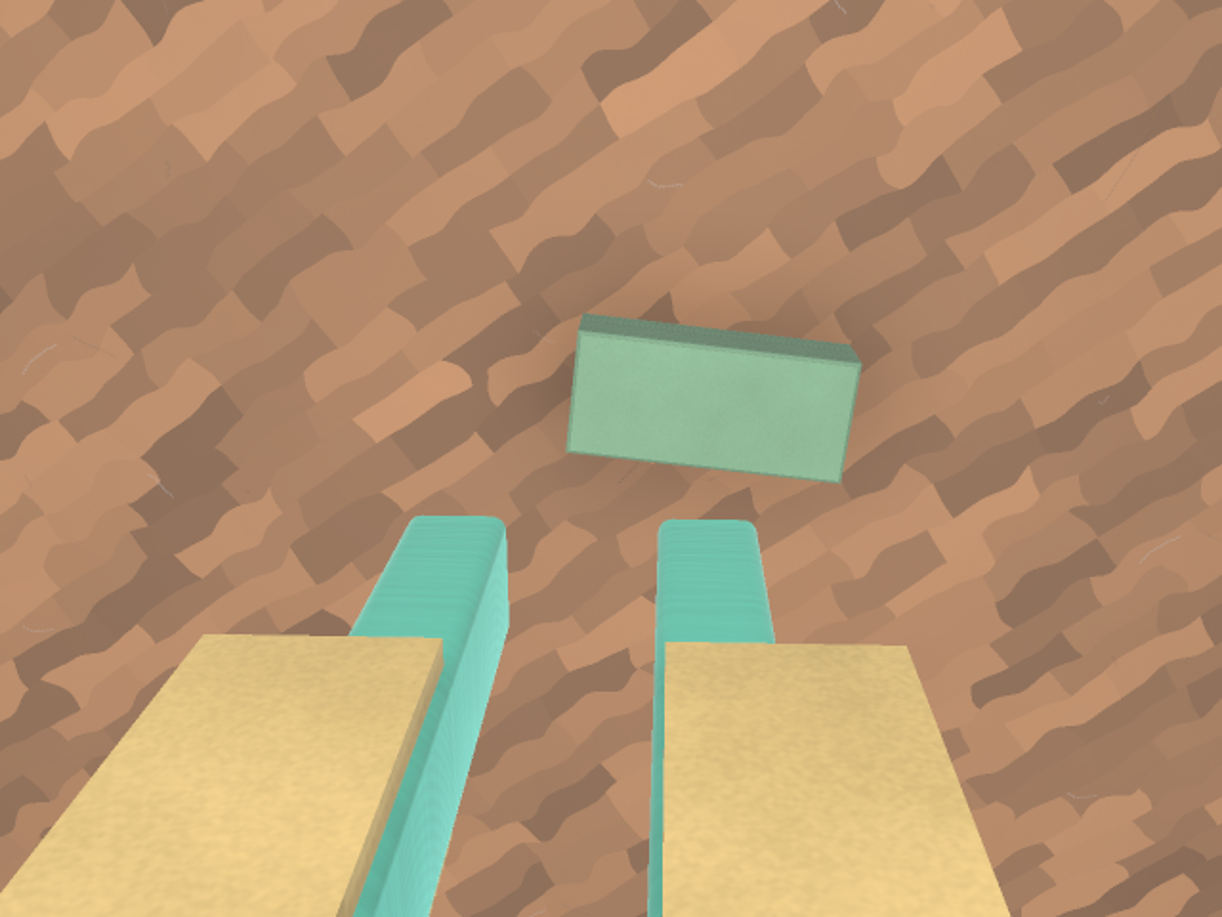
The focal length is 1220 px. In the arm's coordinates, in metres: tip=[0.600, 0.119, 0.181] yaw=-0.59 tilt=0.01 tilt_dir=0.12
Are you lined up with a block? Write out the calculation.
Block: at (713, 398)
Spot straight below the gripper: (629, 247)
Gap right in the picture ≈ 0.027 m
Gap up in the picture ≈ -0.043 m
Picture right, in the arm's axes = (cos(yaw), sin(yaw)) = (cos(-0.59), sin(-0.59)) = (0.831, -0.556)
Picture up, in the arm's axes = (-sin(yaw), cos(yaw)) = (0.556, 0.831)
Move = gap right · picture right + gap up · picture up = 0.027 · (0.831, -0.556) + (-0.043) · (0.556, 0.831) = (-0.001, -0.051) m
New position = tip + move = (0.600, 0.119) + (-0.001, -0.051) = (0.599, 0.068) m
Length of the move = √((-0.001)² + (-0.051)²) = 0.051 m
Lined up (within 0.02 m)? 0.051 ≥ 0.02, so no
